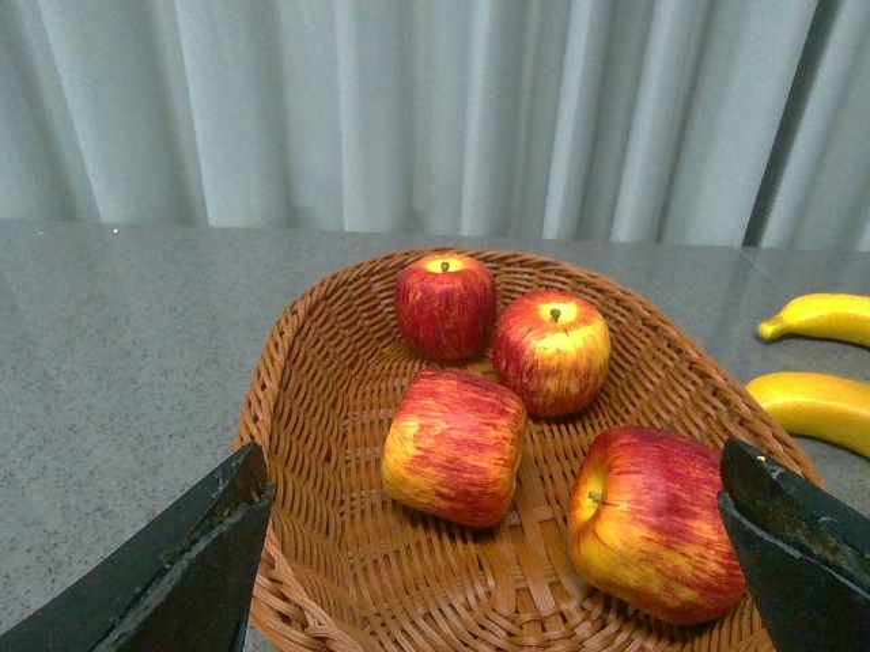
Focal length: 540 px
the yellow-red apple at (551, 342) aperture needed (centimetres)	6.6
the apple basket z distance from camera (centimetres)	23.7
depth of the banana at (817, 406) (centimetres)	32.9
